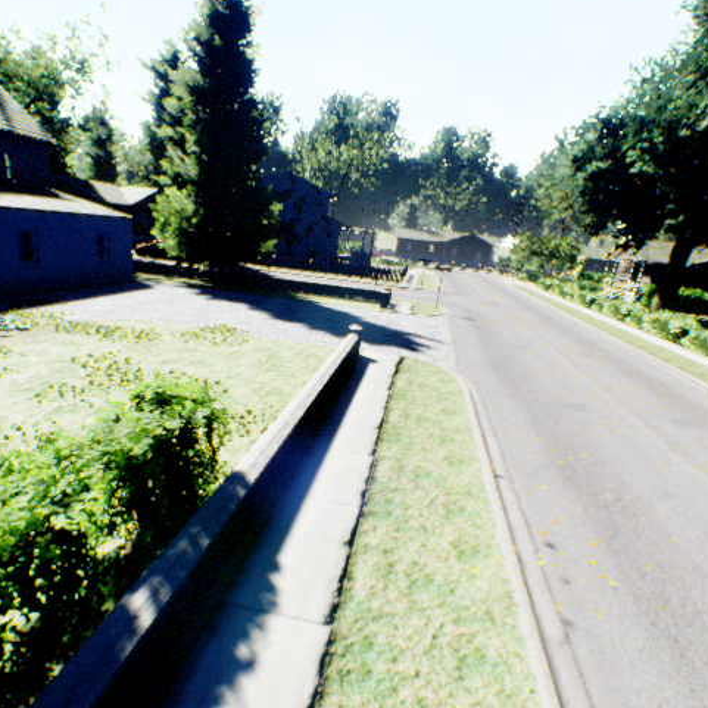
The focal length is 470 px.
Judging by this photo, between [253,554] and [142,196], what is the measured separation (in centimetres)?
6343

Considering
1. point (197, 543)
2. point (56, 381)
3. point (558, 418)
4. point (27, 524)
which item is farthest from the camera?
point (558, 418)

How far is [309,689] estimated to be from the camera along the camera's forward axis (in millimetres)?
3817

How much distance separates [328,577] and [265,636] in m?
1.07

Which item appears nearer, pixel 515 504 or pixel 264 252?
pixel 515 504

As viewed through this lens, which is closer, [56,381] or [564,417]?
[56,381]

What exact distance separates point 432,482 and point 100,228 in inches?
945

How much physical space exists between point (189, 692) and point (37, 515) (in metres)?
1.95

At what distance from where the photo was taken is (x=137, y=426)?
18.8ft

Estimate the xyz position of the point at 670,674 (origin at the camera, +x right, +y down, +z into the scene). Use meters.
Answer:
(3.17, 3.22, 4.59)

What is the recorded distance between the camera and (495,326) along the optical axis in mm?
25858

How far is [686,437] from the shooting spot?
11.7 meters

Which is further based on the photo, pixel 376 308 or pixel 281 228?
pixel 281 228

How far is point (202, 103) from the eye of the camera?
26859 millimetres

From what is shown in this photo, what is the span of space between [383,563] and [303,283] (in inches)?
1010

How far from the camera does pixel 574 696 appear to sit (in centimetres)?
421

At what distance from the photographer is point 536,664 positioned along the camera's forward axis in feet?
14.3

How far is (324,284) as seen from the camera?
97.8ft

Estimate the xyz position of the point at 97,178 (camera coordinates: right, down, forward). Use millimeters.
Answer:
(-37336, -25251, 69403)

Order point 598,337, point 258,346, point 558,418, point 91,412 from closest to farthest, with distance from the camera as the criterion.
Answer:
point 91,412, point 558,418, point 258,346, point 598,337

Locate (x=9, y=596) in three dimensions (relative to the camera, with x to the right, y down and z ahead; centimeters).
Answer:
(-210, 148, 269)

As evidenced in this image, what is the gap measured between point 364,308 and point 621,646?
75.1ft

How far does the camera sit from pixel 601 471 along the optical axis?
9141mm
